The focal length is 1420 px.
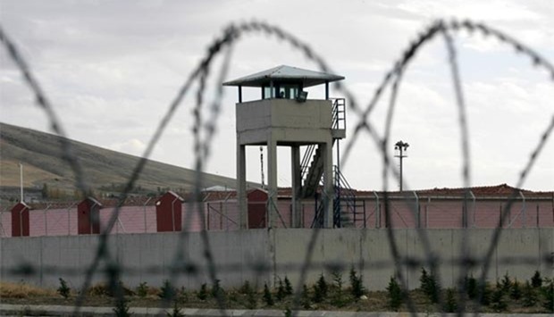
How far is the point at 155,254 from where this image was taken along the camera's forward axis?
127ft

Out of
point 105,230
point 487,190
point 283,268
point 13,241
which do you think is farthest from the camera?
point 487,190

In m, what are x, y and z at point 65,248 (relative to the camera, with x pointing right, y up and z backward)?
(-6.31, -2.70, -42.50)

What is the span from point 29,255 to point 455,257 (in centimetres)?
1406

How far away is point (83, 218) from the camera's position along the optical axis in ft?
159

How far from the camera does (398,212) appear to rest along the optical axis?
42000 millimetres

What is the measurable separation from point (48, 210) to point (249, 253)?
1747 centimetres

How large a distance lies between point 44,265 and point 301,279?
94.4 feet

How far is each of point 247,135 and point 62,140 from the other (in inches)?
1138

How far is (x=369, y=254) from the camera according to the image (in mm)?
36938

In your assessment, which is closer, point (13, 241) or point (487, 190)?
point (13, 241)

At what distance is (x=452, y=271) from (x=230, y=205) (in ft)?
22.2

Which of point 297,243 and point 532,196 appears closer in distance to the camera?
point 297,243

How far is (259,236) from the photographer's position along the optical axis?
35.6 m

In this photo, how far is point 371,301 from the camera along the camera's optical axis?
31.5 meters

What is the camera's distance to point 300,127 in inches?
1544

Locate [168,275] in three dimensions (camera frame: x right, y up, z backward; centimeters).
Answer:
(-281, -303, -3688)

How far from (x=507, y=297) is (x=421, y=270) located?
209 inches

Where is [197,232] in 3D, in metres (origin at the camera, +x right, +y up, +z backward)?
(-2.09, -1.96, -37.69)

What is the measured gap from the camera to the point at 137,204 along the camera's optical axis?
46375 millimetres

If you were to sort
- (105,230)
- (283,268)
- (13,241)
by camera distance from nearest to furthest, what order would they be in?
1. (105,230)
2. (283,268)
3. (13,241)

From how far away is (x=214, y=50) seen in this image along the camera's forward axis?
13531 millimetres

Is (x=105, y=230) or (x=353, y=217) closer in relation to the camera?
(x=105, y=230)
